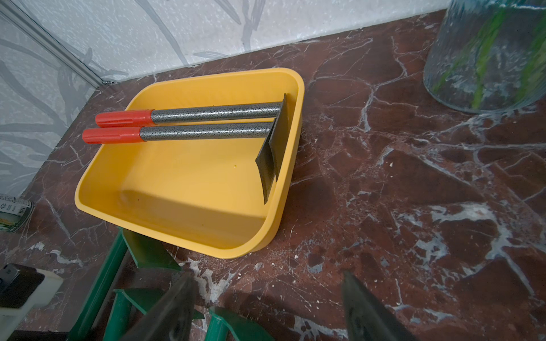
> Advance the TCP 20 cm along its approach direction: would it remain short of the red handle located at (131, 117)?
Yes
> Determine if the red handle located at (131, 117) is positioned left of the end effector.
Yes
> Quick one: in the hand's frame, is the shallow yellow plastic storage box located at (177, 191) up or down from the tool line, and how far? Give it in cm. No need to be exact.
down by 9
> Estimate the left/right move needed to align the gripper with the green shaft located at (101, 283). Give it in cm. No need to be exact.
left by 24
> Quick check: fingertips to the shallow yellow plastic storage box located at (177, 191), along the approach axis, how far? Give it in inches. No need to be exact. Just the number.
9
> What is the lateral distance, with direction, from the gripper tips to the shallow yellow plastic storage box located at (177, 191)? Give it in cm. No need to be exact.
left by 16
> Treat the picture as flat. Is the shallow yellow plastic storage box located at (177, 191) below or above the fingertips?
Above
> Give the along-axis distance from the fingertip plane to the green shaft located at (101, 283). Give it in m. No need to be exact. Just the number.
0.12
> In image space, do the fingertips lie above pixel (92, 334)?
Yes
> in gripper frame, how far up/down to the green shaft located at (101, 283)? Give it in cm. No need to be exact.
down by 17
